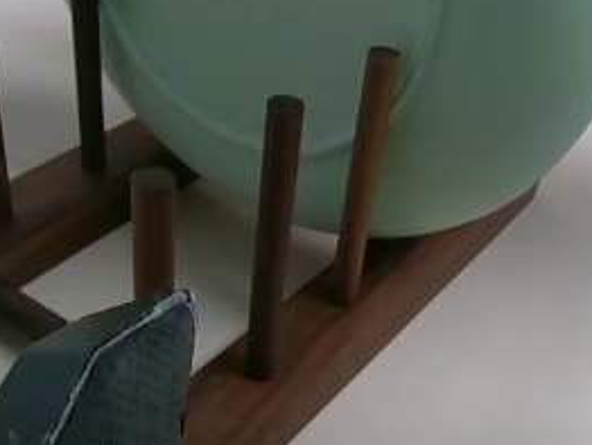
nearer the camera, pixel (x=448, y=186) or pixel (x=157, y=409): pixel (x=157, y=409)
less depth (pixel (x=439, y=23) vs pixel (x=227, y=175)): pixel (x=439, y=23)
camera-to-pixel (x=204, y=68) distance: 272 millimetres
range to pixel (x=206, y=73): 272 millimetres
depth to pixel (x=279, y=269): 225 millimetres
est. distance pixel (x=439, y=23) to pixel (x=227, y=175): 102 millimetres
